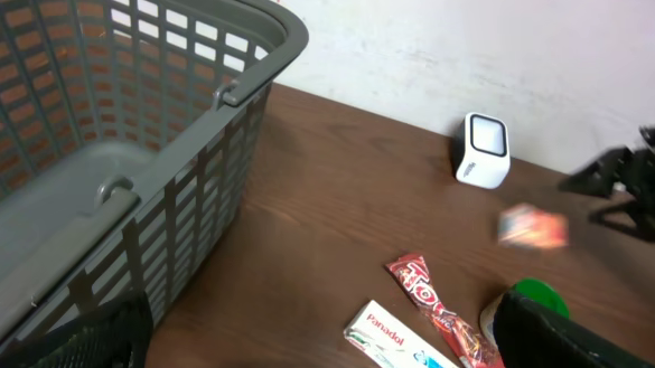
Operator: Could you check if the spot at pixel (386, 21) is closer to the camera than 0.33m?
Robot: No.
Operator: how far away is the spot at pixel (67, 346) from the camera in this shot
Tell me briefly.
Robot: 0.067m.
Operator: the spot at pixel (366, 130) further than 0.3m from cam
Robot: Yes.
